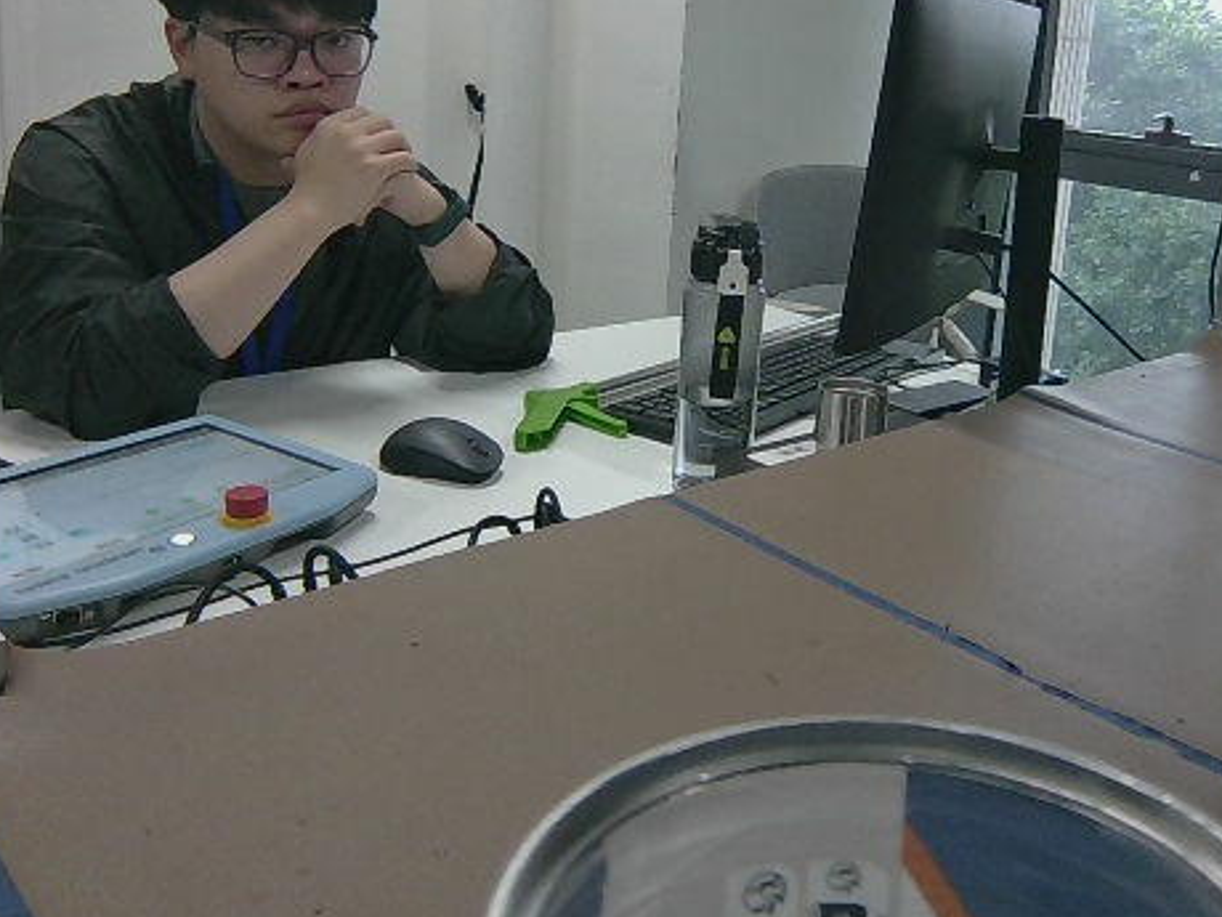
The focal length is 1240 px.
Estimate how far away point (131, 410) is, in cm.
106.0
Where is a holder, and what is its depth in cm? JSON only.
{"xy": [888, 745], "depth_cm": 52.0}
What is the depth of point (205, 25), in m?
1.12
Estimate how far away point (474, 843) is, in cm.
43.9
